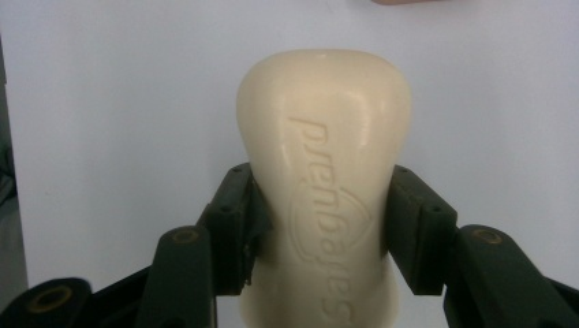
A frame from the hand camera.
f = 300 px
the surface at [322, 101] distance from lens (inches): 3.1
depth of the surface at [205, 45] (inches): 6.4
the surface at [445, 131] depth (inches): 6.9
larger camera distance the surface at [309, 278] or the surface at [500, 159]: surface at [500, 159]
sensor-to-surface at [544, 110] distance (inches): 7.0
